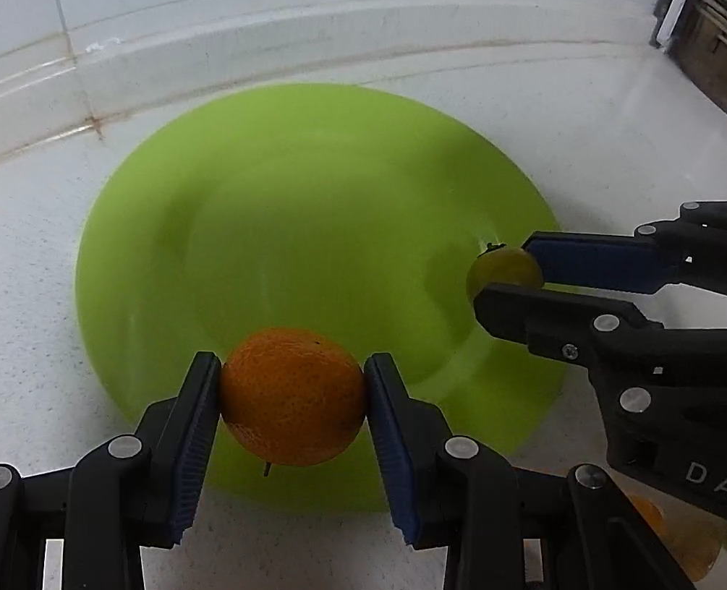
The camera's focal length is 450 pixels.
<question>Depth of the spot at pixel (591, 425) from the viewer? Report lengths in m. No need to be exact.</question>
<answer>About 0.17 metres</answer>
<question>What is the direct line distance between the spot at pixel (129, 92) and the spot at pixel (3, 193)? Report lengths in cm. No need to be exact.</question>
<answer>About 10 centimetres</answer>
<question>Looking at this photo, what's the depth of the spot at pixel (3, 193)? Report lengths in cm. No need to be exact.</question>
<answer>About 19 centimetres</answer>
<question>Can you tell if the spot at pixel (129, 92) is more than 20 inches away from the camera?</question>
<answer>No</answer>
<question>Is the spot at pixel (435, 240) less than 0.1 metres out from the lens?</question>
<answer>No</answer>
